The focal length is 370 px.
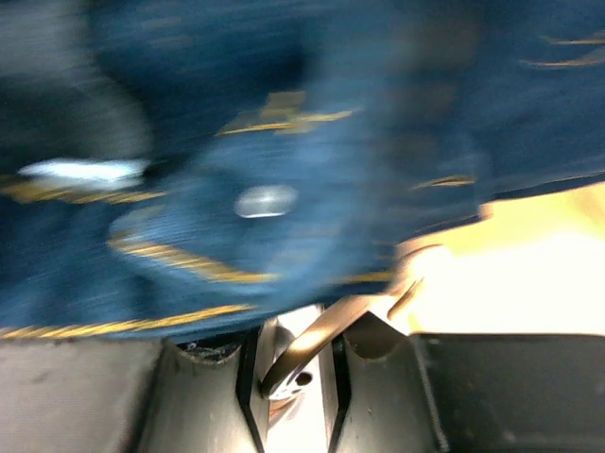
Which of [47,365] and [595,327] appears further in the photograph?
[595,327]

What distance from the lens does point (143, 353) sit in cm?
3.3

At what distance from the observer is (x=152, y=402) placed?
3.2cm

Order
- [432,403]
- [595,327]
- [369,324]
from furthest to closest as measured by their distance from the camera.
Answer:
1. [595,327]
2. [369,324]
3. [432,403]

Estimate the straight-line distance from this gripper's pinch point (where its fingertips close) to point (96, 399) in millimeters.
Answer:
120

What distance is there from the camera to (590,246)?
34.6 centimetres

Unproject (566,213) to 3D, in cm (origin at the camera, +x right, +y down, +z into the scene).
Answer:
(25.8, -1.1, 35.6)

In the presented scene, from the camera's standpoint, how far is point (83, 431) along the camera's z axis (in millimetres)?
29

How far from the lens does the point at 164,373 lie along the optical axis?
3.4 cm

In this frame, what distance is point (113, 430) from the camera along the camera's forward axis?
29mm

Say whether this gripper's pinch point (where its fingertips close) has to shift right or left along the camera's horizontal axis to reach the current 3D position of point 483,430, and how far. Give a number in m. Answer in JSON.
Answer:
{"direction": "right", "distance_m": 0.017}

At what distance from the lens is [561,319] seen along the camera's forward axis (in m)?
0.345

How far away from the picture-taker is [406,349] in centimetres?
3.4

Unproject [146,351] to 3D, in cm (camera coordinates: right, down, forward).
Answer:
(-1.4, 1.1, 3.3)

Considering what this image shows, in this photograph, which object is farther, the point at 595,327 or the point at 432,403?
the point at 595,327

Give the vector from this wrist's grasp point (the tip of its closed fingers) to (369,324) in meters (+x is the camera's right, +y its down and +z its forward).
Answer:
(0.019, 0.004, -0.063)

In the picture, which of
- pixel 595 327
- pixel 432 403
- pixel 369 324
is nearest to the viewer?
pixel 432 403

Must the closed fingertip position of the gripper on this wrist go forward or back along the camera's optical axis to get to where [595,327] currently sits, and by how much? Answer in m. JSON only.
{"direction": "forward", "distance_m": 0.186}

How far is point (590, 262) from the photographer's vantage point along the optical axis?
34.4 centimetres

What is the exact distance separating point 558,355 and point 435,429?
1.4 centimetres

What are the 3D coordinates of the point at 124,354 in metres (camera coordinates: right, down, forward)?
(-0.016, 0.012, 0.033)

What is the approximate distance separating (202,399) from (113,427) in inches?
0.70

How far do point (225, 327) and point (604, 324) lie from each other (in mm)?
392

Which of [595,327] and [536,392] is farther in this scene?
[595,327]

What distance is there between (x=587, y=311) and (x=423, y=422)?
0.406 meters
